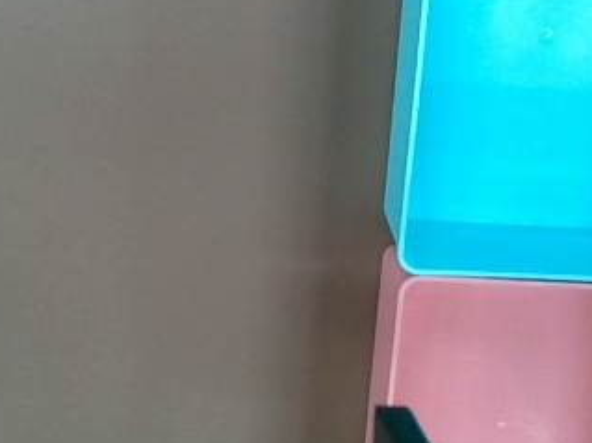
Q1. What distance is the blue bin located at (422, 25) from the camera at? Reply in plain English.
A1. The distance between the lens and the blue bin located at (422, 25) is 45.0 centimeters.

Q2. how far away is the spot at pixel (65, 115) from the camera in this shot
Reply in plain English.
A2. The camera sees the spot at pixel (65, 115) at a depth of 53.9 centimeters.

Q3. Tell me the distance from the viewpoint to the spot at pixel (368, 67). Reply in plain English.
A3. Judging by eye, the spot at pixel (368, 67) is 54.7 centimeters from the camera.

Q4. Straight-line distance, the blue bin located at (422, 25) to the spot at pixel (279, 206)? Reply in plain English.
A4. In the real scene, the blue bin located at (422, 25) and the spot at pixel (279, 206) are separated by 18.9 centimeters, point to point.

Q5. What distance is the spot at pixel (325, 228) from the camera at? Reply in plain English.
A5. The range from the camera to the spot at pixel (325, 228) is 58.1 centimeters.

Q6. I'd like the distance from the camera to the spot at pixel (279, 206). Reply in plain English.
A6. The spot at pixel (279, 206) is at a depth of 57.3 centimeters.

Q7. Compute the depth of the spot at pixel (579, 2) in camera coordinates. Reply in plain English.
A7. The image puts the spot at pixel (579, 2) at a depth of 54.9 centimeters.

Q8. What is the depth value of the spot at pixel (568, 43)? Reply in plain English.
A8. Judging by eye, the spot at pixel (568, 43) is 55.7 centimeters from the camera.

